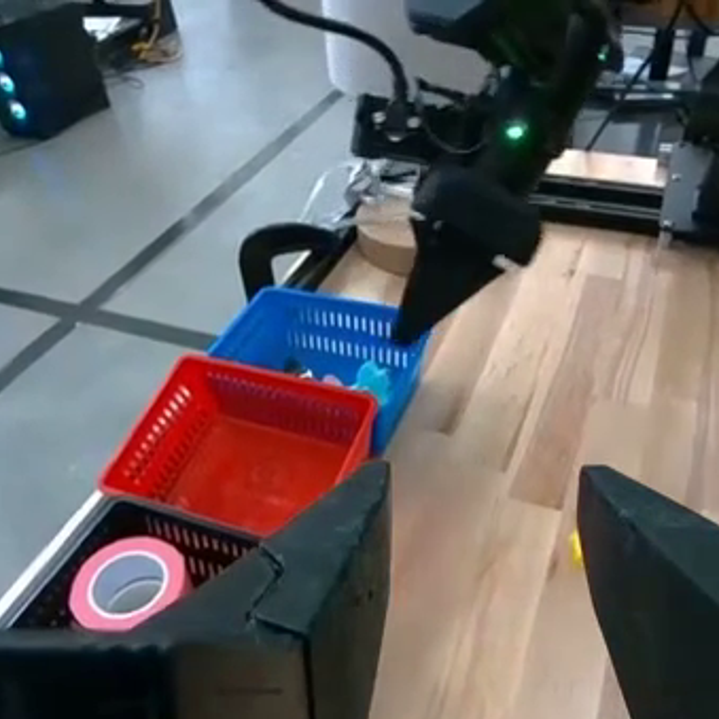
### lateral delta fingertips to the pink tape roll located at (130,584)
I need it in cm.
17.6 centimeters to the left or so.

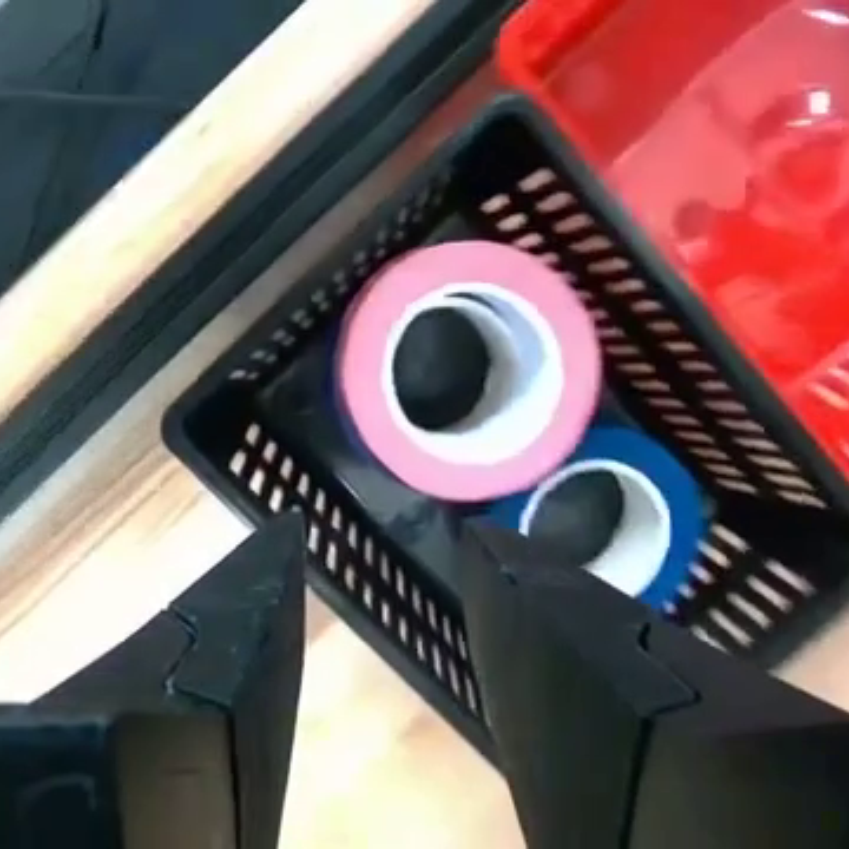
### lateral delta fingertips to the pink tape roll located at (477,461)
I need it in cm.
2.8 centimeters to the right or so.

